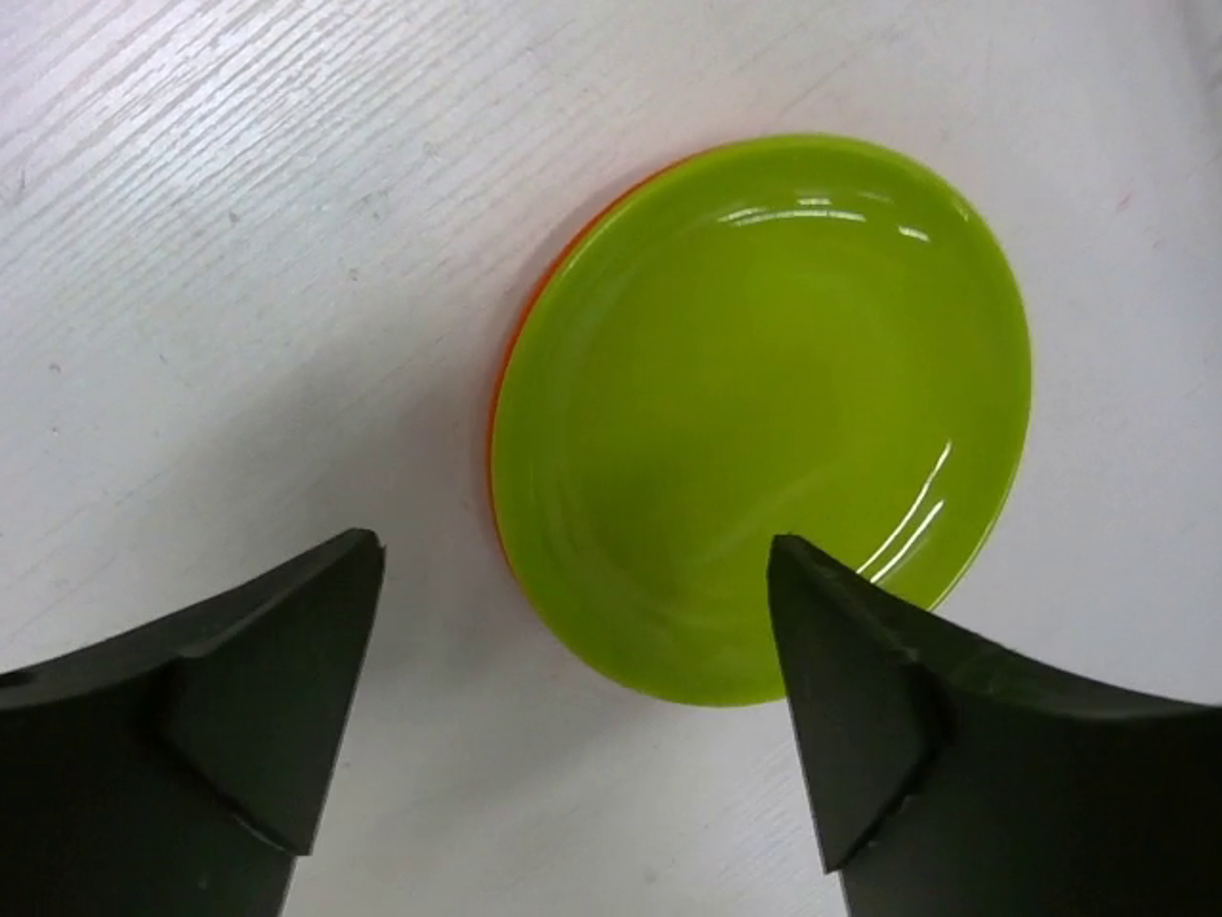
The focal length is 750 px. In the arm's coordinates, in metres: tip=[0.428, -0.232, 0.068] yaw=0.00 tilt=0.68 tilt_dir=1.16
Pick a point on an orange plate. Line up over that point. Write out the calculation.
Orange plate: pixel (491, 421)
Spot straight below the gripper: (527, 492)
Gap right in the picture ≈ -0.007 m
Gap up in the picture ≈ 0.018 m
Picture right, in the arm's axes = (cos(yaw), sin(yaw)) = (cos(0.00), sin(0.00)) = (1.000, 0.000)
Picture up, in the arm's axes = (-sin(yaw), cos(yaw)) = (0.000, 1.000)
Move = gap right × picture right + gap up × picture up = -0.007 × (1.000, 0.000) + 0.018 × (0.000, 1.000) = (-0.007, 0.018) m
New position = tip + move = (0.428, -0.232) + (-0.007, 0.018) = (0.421, -0.214) m
Distance to move = √((-0.007)² + 0.018²) = 0.019 m
Already lined up (within 0.02 m)? 0.019 < 0.02, so yes
